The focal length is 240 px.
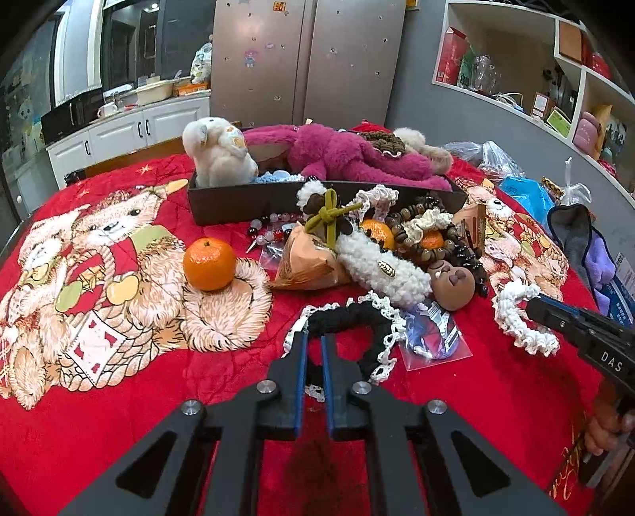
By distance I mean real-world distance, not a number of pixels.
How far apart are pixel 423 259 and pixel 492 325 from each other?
0.289ft

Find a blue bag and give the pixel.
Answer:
[524,195]

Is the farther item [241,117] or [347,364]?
[241,117]

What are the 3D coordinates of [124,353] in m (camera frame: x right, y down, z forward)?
(-0.123, 0.052, 0.118)

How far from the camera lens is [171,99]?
100.7cm

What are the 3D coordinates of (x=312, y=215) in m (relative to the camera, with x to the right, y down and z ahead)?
(0.000, -0.042, 0.172)

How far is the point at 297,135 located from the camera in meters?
0.243

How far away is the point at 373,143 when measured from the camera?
26.3 cm

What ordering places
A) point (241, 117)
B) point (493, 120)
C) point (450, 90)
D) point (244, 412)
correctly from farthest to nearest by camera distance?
point (241, 117) → point (450, 90) → point (493, 120) → point (244, 412)

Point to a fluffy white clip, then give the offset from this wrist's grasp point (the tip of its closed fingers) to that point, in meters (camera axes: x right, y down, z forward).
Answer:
[381, 266], offset (0.044, -0.039, 0.020)

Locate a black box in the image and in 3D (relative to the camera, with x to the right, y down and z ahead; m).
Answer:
(246, 199), at (-0.058, -0.066, 0.203)

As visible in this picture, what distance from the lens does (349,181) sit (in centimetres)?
21.2

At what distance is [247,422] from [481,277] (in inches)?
7.72

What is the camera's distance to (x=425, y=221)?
7.07 inches

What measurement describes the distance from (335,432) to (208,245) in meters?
0.137

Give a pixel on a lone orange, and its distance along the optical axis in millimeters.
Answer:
(208, 258), 151 millimeters

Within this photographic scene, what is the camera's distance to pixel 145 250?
0.182 meters

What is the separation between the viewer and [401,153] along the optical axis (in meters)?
0.261

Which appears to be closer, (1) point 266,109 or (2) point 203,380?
(2) point 203,380

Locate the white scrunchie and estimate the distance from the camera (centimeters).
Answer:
[512,314], 13.6 centimeters

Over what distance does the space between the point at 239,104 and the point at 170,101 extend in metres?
0.603

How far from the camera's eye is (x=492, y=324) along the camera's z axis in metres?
0.164

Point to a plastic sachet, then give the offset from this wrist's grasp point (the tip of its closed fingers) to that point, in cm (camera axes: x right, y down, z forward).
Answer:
(433,337), offset (8.4, 0.9, 1.9)
